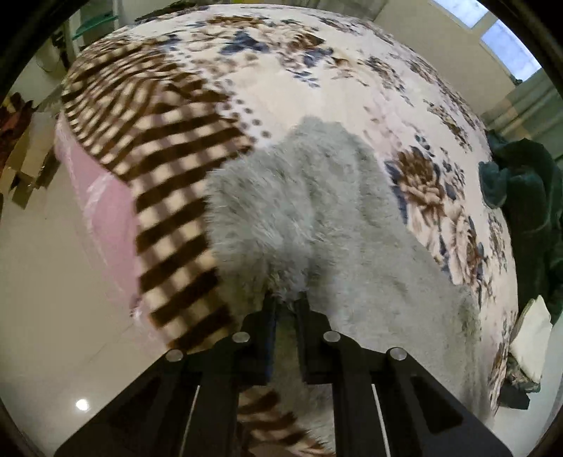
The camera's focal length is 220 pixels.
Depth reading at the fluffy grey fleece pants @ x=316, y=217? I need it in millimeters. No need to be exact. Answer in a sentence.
That's 142 millimetres.
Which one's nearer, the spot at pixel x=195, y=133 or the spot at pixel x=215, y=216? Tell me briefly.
The spot at pixel x=215, y=216, it seems.
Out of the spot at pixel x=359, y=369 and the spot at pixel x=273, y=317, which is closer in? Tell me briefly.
The spot at pixel x=359, y=369, I think.
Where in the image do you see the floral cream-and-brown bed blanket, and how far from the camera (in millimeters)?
x=316, y=80, 288 millimetres
